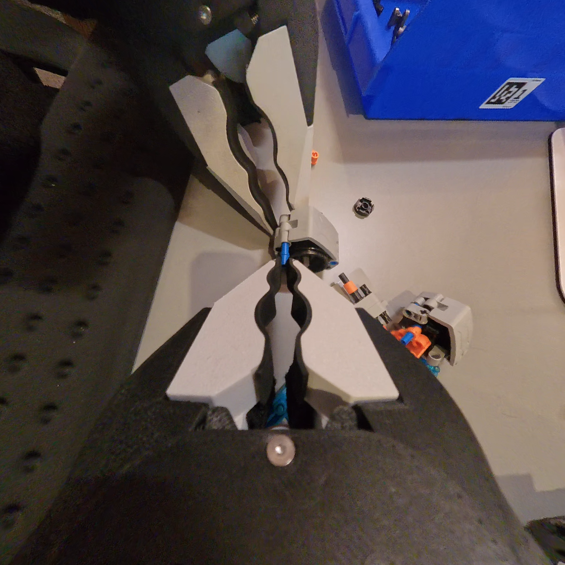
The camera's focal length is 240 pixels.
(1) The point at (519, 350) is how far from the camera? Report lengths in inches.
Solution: About 8 inches from the camera.
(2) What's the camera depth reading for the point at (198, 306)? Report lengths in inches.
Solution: Close to 7 inches.
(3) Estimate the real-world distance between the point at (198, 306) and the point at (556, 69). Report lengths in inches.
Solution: It's about 14 inches.
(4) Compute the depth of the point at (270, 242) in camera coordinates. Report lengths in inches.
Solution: Around 7 inches.
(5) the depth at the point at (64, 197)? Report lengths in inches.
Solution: Around 6 inches.
